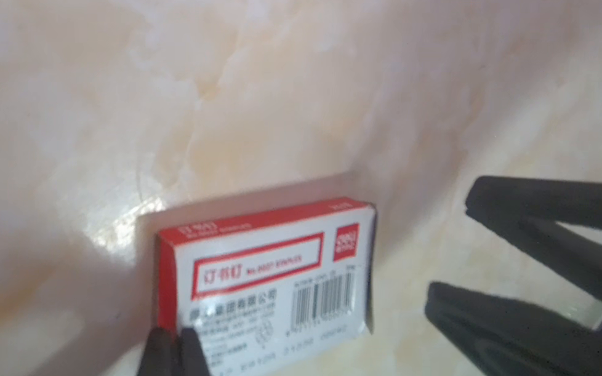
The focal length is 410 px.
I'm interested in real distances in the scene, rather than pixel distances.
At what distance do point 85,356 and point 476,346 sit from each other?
0.328 feet

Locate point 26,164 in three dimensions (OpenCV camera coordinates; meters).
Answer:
(-0.054, -0.003, 0.072)

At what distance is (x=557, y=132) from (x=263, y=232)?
20.7 cm

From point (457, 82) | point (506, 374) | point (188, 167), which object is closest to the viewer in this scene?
point (188, 167)

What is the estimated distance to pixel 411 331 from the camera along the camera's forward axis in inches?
7.87

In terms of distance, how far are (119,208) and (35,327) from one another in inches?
1.15

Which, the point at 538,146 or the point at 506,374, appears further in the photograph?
the point at 538,146

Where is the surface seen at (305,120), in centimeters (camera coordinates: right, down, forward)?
(0.0, -1.9, 12.7)

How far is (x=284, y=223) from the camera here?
0.117 meters

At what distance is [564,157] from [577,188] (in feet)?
0.481

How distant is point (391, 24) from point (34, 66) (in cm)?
11.5

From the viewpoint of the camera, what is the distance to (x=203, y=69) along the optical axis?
97mm

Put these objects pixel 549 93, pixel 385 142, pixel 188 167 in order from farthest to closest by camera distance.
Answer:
1. pixel 549 93
2. pixel 385 142
3. pixel 188 167

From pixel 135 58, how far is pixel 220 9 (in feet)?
0.084

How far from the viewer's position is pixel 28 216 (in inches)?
2.94

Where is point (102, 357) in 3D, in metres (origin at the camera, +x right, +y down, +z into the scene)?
(-0.047, 0.038, 0.096)

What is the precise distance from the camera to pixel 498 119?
0.213m

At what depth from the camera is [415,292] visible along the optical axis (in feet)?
0.641

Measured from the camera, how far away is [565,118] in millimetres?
266

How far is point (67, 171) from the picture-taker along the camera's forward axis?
0.257 ft

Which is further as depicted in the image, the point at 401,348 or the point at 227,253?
the point at 401,348

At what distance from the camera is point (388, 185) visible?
0.540 ft

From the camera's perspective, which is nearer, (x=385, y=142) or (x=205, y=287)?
(x=205, y=287)
